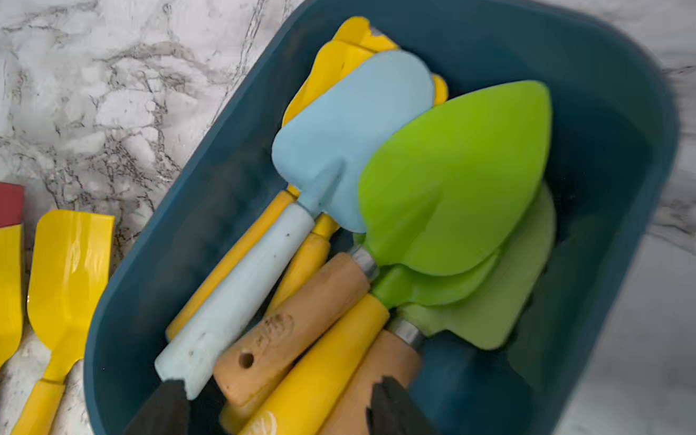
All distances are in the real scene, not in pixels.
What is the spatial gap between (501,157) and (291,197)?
0.344 feet

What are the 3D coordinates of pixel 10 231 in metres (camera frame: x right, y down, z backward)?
(-0.238, 0.010, -0.209)

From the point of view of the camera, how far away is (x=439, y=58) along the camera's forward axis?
200 millimetres

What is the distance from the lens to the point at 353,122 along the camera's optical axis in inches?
7.67

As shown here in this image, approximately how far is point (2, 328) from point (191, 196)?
18.4 cm

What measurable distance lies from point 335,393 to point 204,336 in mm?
63

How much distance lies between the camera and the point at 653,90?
150 millimetres

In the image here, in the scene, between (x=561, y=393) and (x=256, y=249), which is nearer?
(x=561, y=393)

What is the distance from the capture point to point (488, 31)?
0.581ft

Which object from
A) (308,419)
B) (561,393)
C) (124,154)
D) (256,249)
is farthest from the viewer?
(124,154)

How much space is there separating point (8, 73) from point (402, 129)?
15.24 inches

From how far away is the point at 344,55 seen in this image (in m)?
0.194

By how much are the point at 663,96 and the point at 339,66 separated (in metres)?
0.129

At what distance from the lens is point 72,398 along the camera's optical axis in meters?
0.202

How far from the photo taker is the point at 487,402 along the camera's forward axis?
165mm

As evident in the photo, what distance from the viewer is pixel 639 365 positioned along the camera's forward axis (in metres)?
0.187

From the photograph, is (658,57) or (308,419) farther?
(658,57)

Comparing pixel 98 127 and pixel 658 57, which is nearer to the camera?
pixel 658 57

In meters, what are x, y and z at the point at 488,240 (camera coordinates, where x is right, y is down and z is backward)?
(0.061, 0.009, -0.179)

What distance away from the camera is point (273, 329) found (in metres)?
0.156

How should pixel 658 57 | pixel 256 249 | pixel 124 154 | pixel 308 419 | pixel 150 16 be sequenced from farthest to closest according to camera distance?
1. pixel 150 16
2. pixel 124 154
3. pixel 658 57
4. pixel 256 249
5. pixel 308 419

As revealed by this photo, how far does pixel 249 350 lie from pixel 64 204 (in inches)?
8.23

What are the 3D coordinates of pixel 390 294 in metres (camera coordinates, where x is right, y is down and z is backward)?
(0.018, 0.034, -0.181)
